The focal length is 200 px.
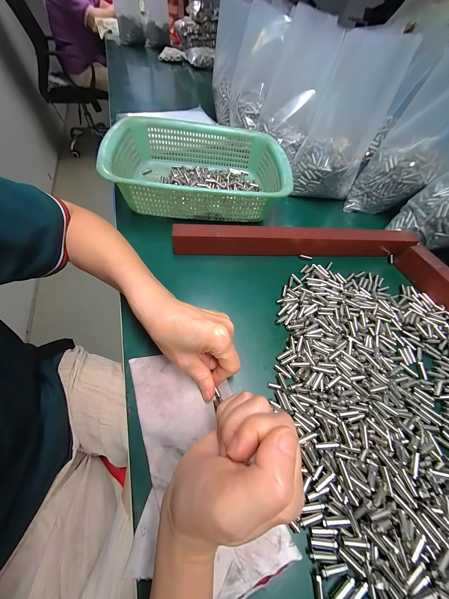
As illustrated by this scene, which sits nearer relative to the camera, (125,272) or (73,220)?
(125,272)

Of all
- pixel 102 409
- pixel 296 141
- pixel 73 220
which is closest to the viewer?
pixel 73 220

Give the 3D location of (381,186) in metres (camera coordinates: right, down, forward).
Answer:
(0.298, -0.215, 0.372)

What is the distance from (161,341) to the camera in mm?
179

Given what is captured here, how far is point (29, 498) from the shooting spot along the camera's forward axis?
22.8 centimetres

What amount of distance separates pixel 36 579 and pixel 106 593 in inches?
3.86

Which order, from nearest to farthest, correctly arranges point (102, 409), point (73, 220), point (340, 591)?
1. point (340, 591)
2. point (73, 220)
3. point (102, 409)

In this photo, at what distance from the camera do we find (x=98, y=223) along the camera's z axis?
0.26 meters

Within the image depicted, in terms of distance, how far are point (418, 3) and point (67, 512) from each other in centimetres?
183.0

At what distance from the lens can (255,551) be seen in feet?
0.48

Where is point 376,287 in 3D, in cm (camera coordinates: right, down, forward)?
(23.5, -1.8, 30.3)

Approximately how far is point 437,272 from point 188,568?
16.59 inches

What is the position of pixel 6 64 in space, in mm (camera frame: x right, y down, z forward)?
(-1414, -1525, 1271)

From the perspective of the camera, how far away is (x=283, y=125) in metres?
0.41

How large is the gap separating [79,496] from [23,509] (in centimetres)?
6.9

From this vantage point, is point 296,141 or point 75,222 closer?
point 75,222

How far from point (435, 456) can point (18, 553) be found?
1.553ft

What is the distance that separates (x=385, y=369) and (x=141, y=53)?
1673 millimetres

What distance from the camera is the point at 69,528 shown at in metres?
0.25

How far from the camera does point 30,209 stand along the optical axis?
7.97 inches

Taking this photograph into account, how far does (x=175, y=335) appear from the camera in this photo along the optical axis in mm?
174

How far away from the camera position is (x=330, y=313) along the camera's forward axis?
0.26 m

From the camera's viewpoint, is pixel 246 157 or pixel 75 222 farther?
pixel 246 157
